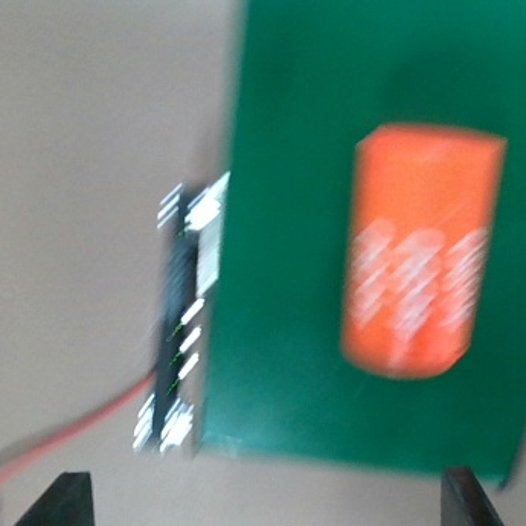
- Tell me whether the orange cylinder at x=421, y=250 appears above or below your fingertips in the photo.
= above
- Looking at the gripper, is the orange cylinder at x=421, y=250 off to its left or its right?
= right
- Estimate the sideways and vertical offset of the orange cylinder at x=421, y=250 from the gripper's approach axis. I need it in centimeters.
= right: 4.6; up: 6.3
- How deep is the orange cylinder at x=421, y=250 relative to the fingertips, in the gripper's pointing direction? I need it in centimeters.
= 3.0
